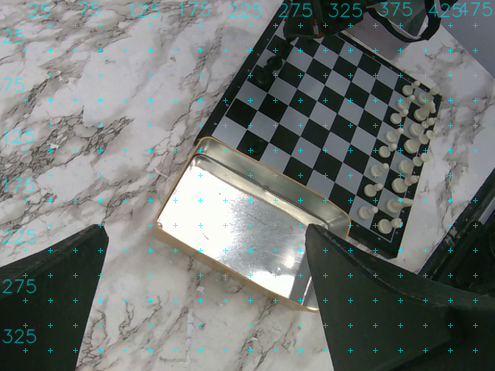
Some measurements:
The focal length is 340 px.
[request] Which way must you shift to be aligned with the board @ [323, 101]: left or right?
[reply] right
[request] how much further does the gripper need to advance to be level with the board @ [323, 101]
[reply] 11.8 in
